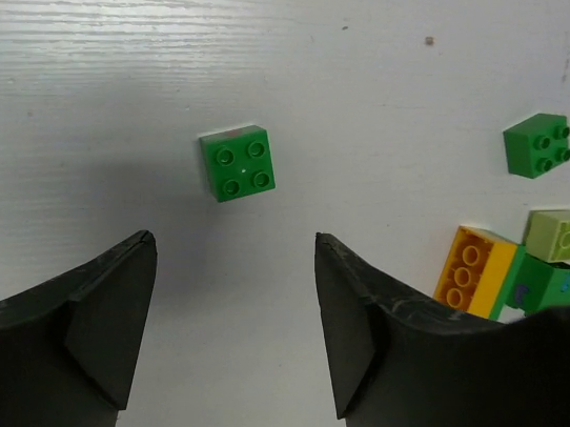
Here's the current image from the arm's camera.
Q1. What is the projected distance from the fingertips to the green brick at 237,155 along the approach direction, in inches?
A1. 2.5 inches

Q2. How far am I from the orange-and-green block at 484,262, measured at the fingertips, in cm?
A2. 19.7 centimetres

